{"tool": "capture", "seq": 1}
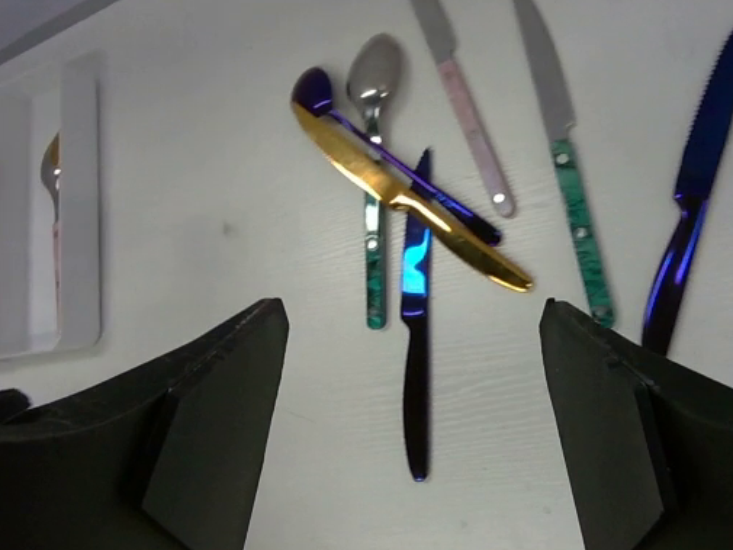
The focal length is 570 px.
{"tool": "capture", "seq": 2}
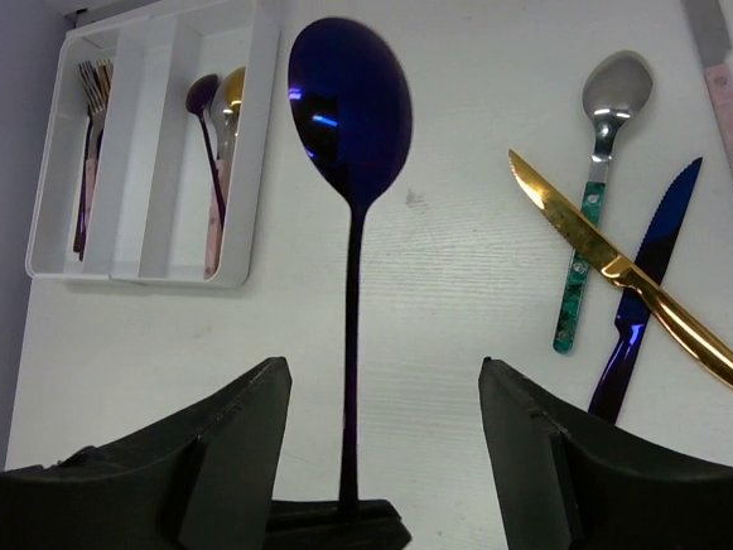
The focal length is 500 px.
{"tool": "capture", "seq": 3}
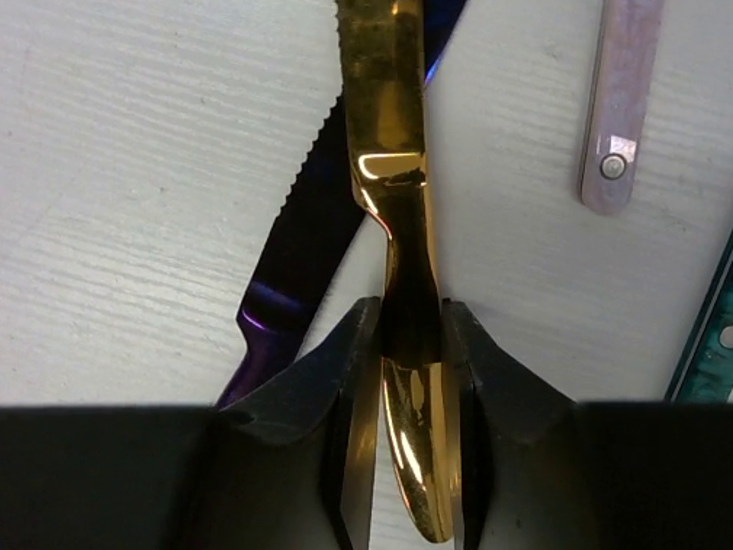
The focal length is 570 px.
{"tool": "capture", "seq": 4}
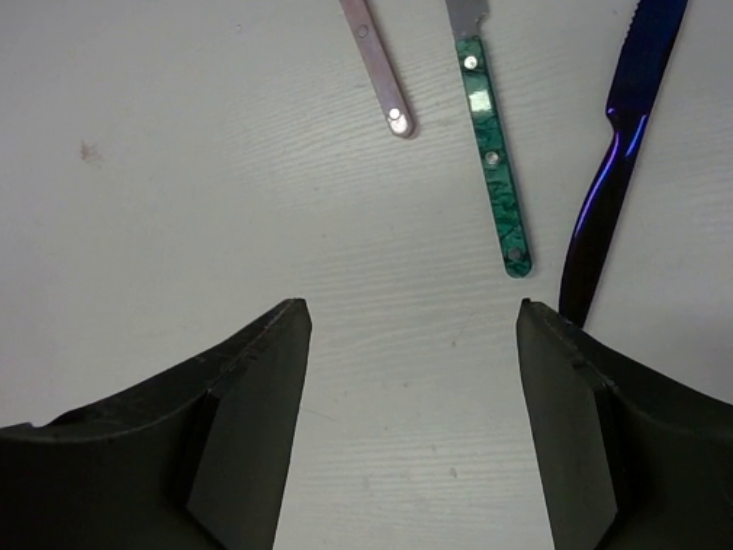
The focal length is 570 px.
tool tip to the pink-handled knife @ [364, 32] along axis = 18.1cm
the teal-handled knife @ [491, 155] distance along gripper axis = 12.0cm
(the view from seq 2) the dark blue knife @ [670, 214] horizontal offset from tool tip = 18.1cm right
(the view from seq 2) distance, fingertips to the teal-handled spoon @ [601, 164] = 25.6cm
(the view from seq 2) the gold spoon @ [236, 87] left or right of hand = left
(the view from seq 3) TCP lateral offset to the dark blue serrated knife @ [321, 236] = 2.2cm left
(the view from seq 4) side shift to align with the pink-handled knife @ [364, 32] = 2.4cm left
